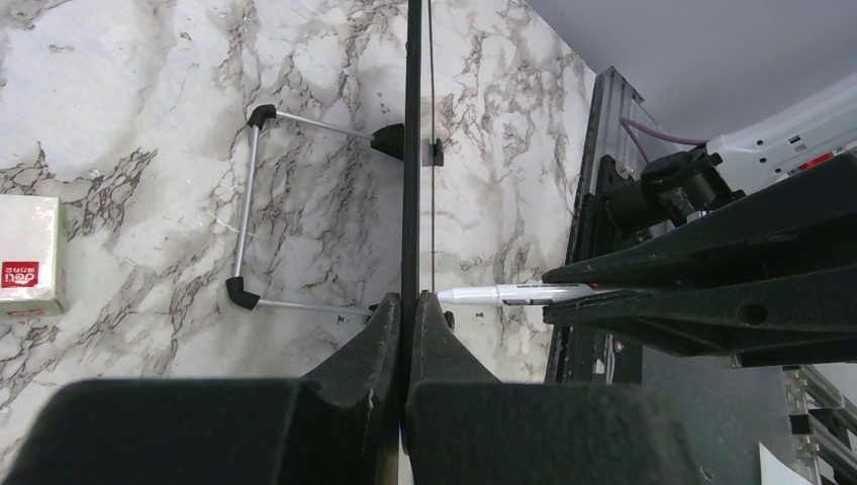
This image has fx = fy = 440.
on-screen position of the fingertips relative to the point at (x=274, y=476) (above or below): Above.
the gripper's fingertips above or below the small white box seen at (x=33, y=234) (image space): Below.
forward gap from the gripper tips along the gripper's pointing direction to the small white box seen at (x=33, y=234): 6.1 cm.
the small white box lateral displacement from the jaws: 18.7 cm to the left.
